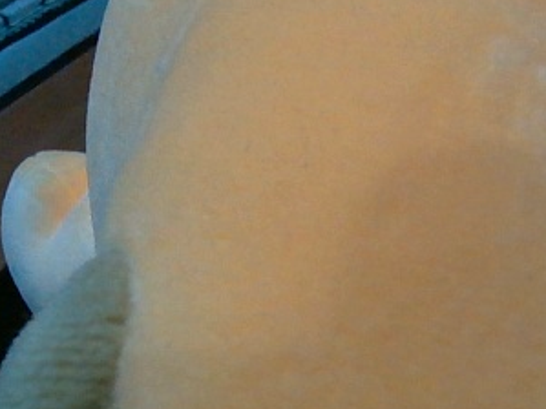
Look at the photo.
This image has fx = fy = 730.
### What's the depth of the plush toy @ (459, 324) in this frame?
roughly 2.2 in

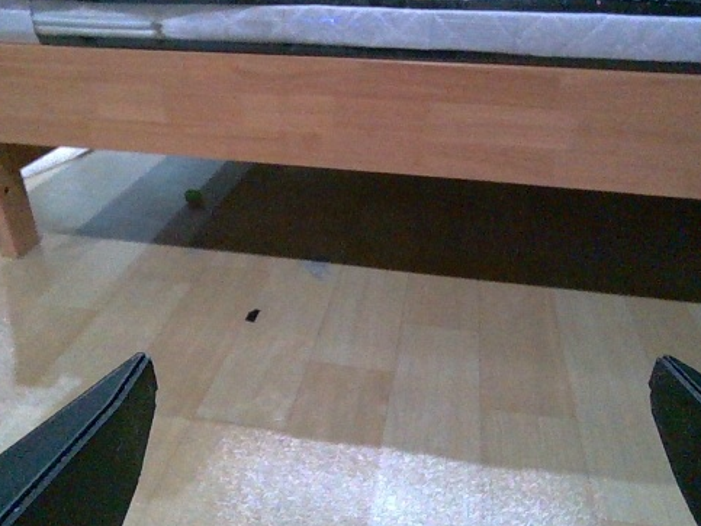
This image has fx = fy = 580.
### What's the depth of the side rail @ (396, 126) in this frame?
roughly 34.3 in

